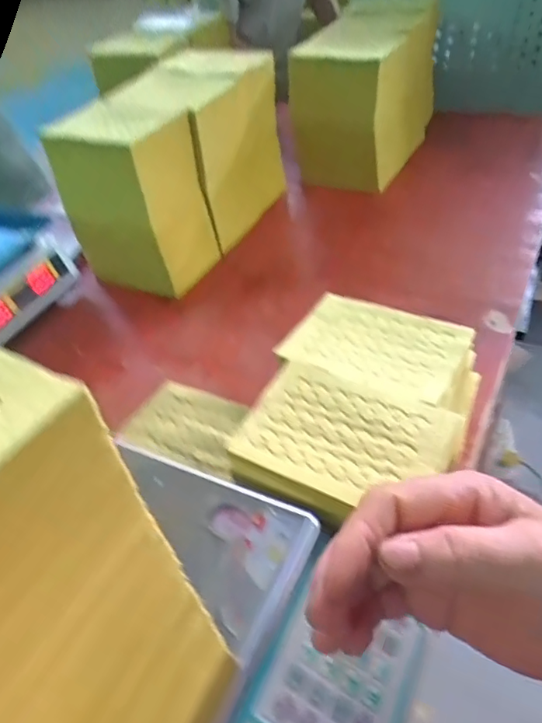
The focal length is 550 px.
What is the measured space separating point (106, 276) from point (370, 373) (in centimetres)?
47.2

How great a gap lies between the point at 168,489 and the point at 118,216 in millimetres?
432

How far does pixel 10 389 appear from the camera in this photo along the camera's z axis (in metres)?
0.204

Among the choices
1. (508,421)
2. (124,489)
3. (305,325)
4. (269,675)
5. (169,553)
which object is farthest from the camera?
(508,421)

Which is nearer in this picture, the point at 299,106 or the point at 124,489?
the point at 124,489

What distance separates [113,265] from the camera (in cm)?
78.2

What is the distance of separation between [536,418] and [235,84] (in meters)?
1.277

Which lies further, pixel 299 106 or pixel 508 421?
pixel 508 421

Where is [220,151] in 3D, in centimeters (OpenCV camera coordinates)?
(-7.4, -30.7, 79.9)

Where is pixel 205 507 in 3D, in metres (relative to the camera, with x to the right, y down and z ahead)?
(-0.049, 0.109, 0.408)

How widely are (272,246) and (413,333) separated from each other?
1.232 ft

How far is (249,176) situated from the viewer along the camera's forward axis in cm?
85.5

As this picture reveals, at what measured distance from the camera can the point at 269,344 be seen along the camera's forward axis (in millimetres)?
687

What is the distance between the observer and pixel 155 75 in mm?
799

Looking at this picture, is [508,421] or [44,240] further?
[508,421]

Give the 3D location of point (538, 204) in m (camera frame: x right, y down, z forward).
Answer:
(0.424, -0.249, 0.866)

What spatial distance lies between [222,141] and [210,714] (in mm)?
711

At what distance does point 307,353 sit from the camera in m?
0.522

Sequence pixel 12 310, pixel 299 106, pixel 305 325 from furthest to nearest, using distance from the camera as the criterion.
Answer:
pixel 299 106, pixel 12 310, pixel 305 325

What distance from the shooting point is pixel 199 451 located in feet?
1.877

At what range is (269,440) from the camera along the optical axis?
0.448 m

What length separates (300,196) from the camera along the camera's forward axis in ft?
3.099

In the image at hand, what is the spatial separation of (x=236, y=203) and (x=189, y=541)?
605 millimetres
